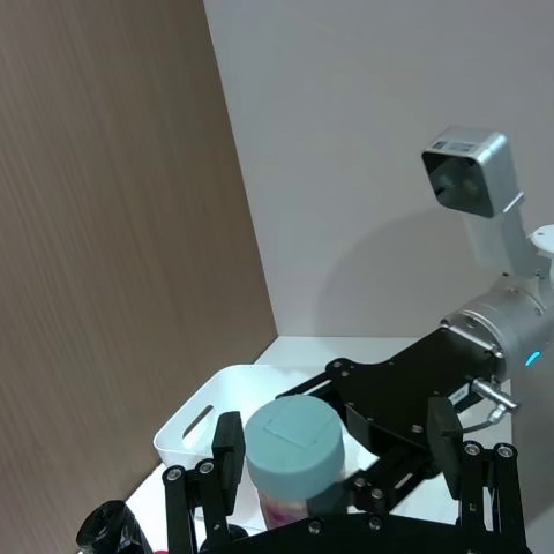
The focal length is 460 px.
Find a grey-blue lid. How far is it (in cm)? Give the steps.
Position in the image: (293, 433)
Endpoints: (288, 396), (300, 499)
Size in pixels = sqrt((300 - 288)^2 + (499 - 396)^2) = 104 px
True size ≈ 5.2 cm
Distance from the camera = focal length * true size / size in pixels = 460 * 5.2 / 104 = 23.0 cm
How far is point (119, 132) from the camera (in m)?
0.639
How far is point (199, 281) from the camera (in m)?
0.789
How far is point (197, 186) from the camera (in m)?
0.794
